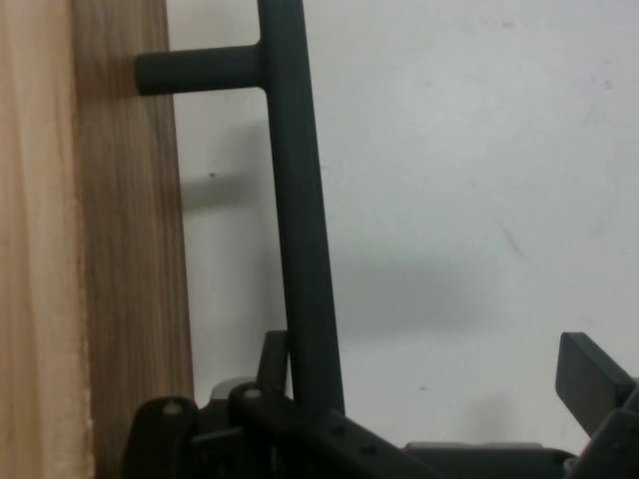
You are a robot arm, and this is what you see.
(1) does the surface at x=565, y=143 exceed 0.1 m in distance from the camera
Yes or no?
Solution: Yes
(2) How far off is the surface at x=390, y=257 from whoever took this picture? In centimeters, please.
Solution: I'd say 25.5 cm.
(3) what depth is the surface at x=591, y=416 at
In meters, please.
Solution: It's about 0.154 m away.
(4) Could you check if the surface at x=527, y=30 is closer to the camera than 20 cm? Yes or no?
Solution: No
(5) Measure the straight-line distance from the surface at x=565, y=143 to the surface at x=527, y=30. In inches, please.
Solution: ~2.1 in
